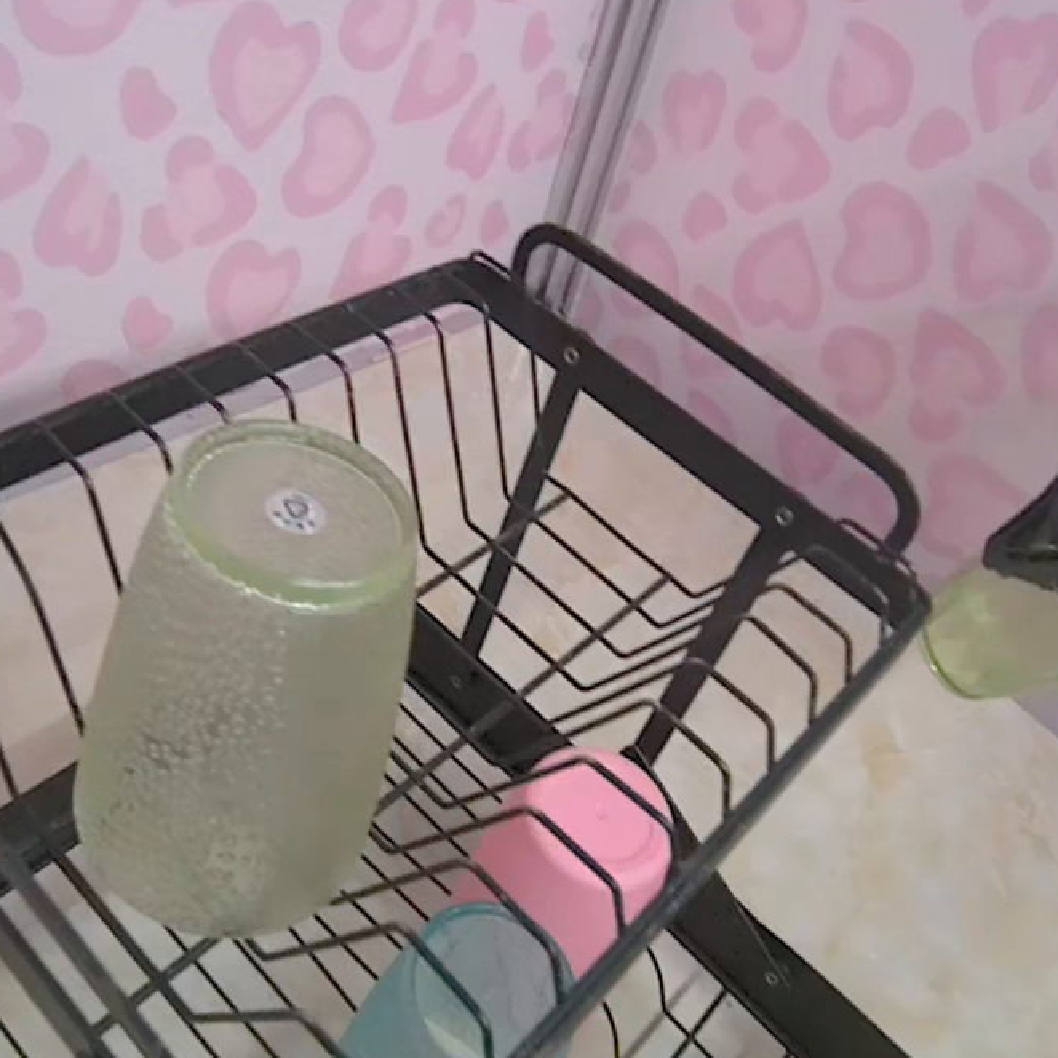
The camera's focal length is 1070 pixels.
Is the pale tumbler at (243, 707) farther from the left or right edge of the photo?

Right

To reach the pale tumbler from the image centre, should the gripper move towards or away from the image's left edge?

Towards

